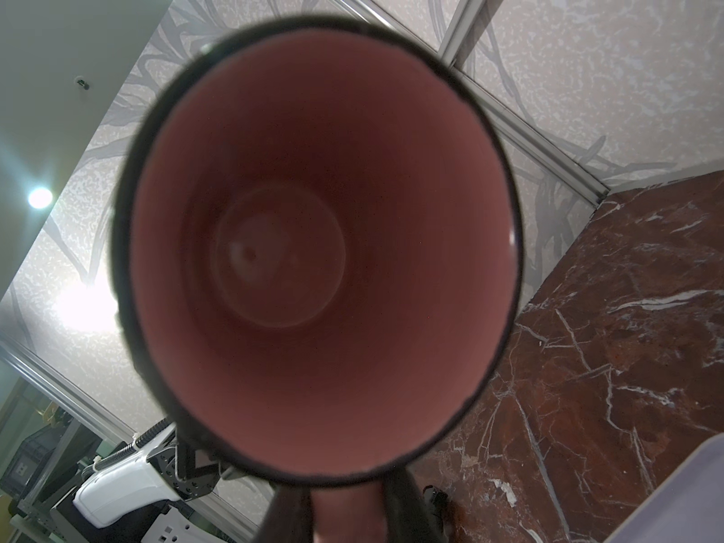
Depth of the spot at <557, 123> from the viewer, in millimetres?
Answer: 585 mm, roughly.
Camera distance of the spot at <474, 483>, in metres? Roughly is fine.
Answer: Close to 0.45 m.
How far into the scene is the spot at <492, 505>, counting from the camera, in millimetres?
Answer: The camera is 403 mm from the spot at <492, 505>.
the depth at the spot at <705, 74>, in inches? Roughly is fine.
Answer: Maybe 15 in.
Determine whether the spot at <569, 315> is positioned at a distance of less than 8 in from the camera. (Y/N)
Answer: N.
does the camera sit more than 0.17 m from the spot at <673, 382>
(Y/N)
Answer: Y.
